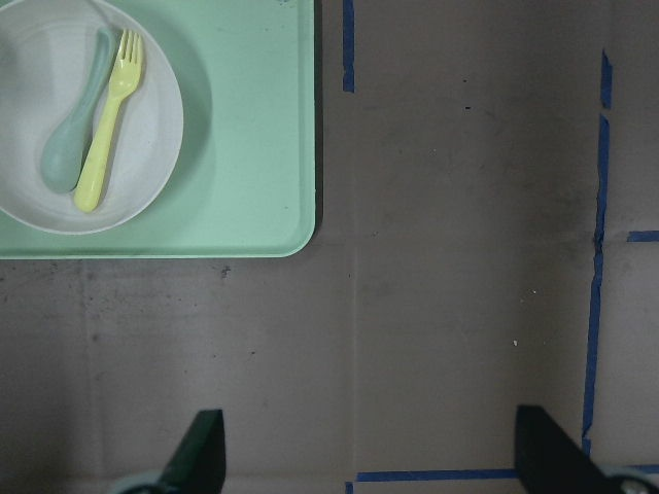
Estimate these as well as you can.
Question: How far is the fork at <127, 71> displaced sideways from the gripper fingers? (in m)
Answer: 0.19 left

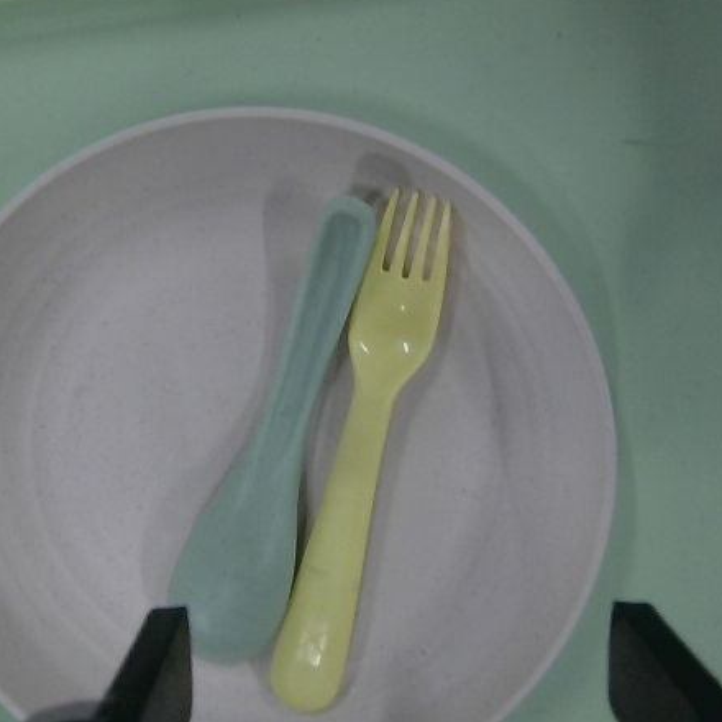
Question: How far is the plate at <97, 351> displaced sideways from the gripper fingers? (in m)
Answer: 0.08 left

